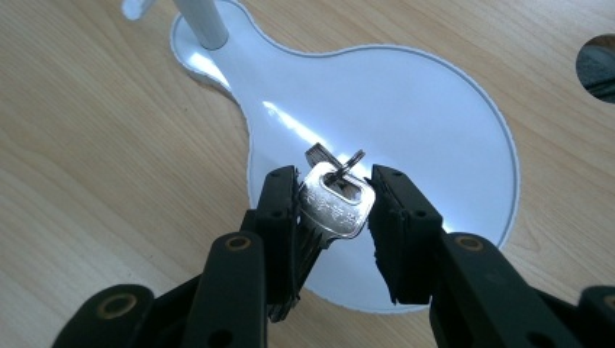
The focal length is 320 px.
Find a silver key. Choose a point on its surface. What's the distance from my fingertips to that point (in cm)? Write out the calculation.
Where the fingertips would meet: pixel (331, 192), depth ≈ 11.2 cm
Silver key: pixel (334, 213), depth ≈ 9.0 cm
Ahead = object depth - fingertip depth = 9.0 - 11.2 = -2.2 cm
Right of the fingertips ≈ -0.1 cm
Down from the fingertips ≈ 0.5 cm
Straight-line distance = √(ahead² + right² + down²) = √((-2.2)² + (-0.1)² + 0.5²) = 2.3 cm
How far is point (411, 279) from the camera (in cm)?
7.7
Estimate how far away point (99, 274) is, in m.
0.208
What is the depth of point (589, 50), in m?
0.216
